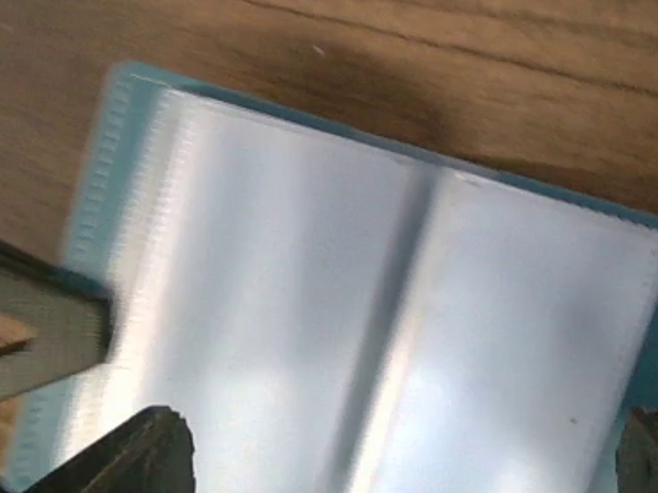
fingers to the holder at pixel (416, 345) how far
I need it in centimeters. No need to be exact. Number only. 7
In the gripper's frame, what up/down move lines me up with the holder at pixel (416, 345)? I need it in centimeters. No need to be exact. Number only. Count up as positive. -3
